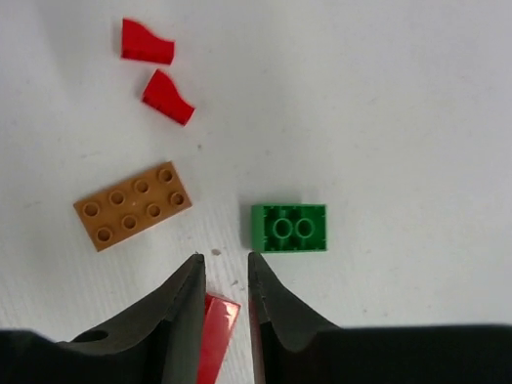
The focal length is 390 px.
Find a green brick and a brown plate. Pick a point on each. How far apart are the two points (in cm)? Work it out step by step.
Green brick: at (289, 227), depth ≈ 25.0 cm
Brown plate: at (133, 206), depth ≈ 23.1 cm
Gap in the image plane ≈ 9.7 cm
Depth gap = 25.0 - 23.1 = 1.9 cm
Total distance = √(gap in the image plane² + depth gap²) = √(9.7² + 1.9²) = 9.9 cm
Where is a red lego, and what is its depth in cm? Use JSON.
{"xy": [220, 350], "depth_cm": 22.4}
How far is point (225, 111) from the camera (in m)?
0.263
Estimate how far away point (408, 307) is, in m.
0.306
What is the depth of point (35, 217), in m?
0.223
